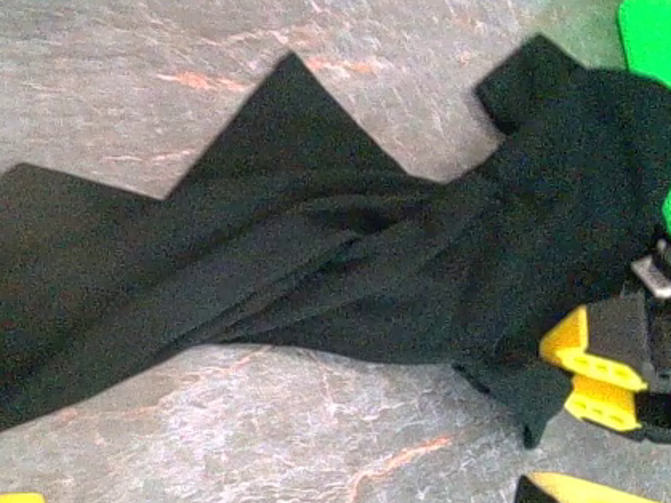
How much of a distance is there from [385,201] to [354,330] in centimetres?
8.3

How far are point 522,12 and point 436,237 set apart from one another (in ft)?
1.089

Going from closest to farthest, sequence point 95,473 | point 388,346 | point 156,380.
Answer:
point 95,473 → point 156,380 → point 388,346

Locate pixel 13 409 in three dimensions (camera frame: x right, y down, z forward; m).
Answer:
(-0.140, 0.069, 0.259)

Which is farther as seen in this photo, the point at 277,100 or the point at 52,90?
the point at 277,100

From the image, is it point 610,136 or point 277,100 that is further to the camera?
point 610,136

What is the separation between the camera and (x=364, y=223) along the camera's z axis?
1.236 feet

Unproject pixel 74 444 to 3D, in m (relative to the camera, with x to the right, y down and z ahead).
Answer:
(-0.121, 0.090, 0.278)

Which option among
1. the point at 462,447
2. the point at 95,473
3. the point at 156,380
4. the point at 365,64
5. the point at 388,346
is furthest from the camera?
the point at 365,64

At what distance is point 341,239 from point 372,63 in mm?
185

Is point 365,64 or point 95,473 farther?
point 365,64

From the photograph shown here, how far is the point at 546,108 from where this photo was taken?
0.472m

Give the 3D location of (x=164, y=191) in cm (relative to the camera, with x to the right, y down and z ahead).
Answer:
(-9.6, -3.4, 34.6)

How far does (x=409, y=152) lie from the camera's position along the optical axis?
46.7 centimetres

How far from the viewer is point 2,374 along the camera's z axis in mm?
266

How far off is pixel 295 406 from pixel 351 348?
0.047m

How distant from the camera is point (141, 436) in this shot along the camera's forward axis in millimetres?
296

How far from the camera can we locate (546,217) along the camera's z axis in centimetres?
43.8

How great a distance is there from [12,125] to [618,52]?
618mm

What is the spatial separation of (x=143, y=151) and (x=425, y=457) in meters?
0.248

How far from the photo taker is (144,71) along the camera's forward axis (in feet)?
1.194

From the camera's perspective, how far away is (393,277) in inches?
14.56

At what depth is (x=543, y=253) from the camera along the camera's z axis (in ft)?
1.425
